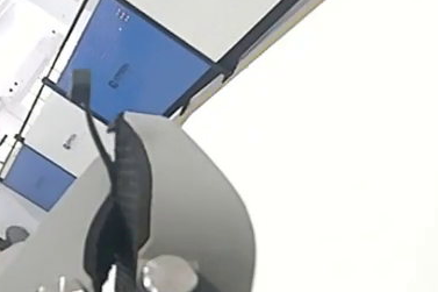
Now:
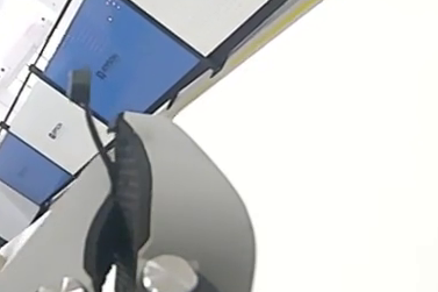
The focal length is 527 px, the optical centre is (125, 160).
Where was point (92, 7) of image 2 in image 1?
[102, 18]
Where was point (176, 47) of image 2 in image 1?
[186, 53]
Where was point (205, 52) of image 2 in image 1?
[215, 58]
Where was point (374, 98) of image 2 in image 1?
[372, 89]
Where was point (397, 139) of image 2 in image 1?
[392, 124]
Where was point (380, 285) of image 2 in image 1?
[378, 255]
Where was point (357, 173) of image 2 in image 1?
[357, 158]
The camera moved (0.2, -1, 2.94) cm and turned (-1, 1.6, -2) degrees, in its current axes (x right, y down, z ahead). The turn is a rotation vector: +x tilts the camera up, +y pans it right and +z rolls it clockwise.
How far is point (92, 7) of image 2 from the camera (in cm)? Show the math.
Match in image 1: (102, 18)
Lens distortion: small
With the camera's turn undone = (102, 18) rotated by (1, -1.6, 2) degrees = (92, 7)
Shift in x = 92 - 92 = 0 px, too small to triangulate
Depth by eye ≈ 321.1 cm
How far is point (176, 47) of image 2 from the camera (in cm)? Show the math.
Match in image 1: (186, 53)
Lens distortion: small
With the camera's turn undone = (186, 53) rotated by (1, -1.6, 2) degrees = (175, 46)
Shift in x = 175 - 176 = -1 px, too small to triangulate
Depth by eye ≈ 322.9 cm
